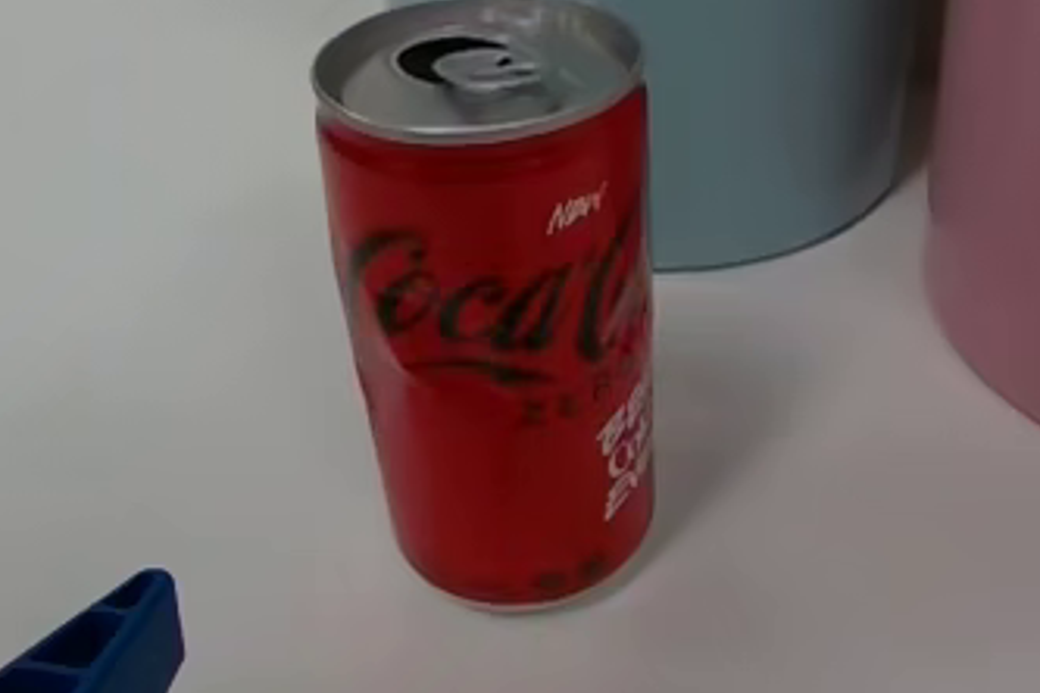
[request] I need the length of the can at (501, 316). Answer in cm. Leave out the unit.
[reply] 10.9
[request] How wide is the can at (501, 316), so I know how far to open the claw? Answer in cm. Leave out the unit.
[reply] 5.0
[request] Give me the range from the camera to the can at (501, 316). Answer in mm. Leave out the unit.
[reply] 188
